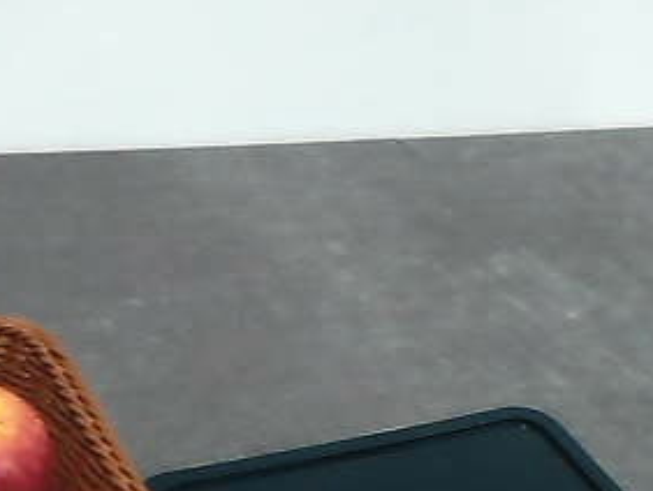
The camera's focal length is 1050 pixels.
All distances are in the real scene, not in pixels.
Question: Between the point at column 587, row 394 and the point at column 262, row 225, how far is it? Round it. Answer in a sentence.
Answer: The real-world distance between the point at column 262, row 225 and the point at column 587, row 394 is approximately 0.27 meters.

Question: How far is the point at column 230, row 126 from me, looking through this camera? Round it. Answer in a sentence.
Answer: From the look of it, the point at column 230, row 126 is 0.89 meters from the camera.

Question: depth from camera for the point at column 341, row 12
Round it. Answer in a sentence.
Answer: Looking through the camera, the point at column 341, row 12 is about 0.88 meters away.

Question: Give the depth of the point at column 45, row 279 relative to the camera. Round it. Answer in a sentence.
Answer: From the lens, the point at column 45, row 279 is about 0.68 meters away.

Question: Estimate depth: the point at column 281, row 330. Round it. Answer in a sentence.
Answer: The distance between the lens and the point at column 281, row 330 is 0.68 meters.

Question: What depth would a depth sensor at the camera report for the point at column 262, row 225? Round it. Answer in a sentence.
Answer: The point at column 262, row 225 has a depth from the camera of 0.79 meters.

